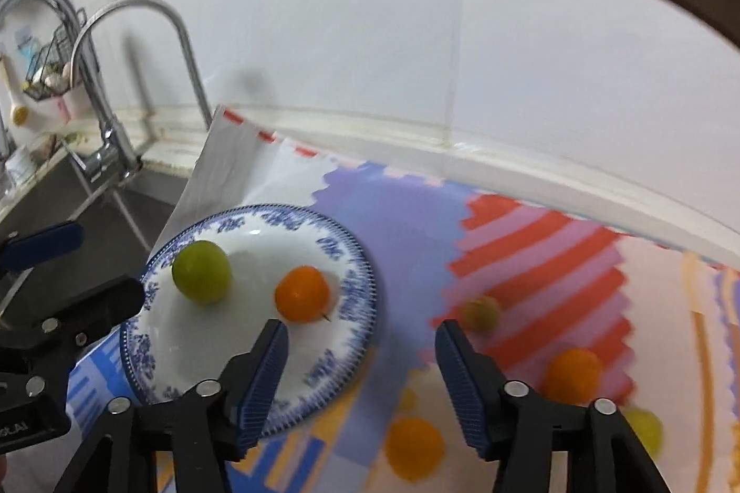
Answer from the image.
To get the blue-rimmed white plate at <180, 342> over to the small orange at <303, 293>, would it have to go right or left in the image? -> right
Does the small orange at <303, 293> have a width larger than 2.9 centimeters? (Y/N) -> Y
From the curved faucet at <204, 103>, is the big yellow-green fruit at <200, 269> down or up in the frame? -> down
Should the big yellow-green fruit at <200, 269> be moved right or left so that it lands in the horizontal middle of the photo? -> right
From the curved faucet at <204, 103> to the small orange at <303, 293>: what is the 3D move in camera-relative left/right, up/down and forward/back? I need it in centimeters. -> right by 11.8, down by 17.1 and back by 6.2
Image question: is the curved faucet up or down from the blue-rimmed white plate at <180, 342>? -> up
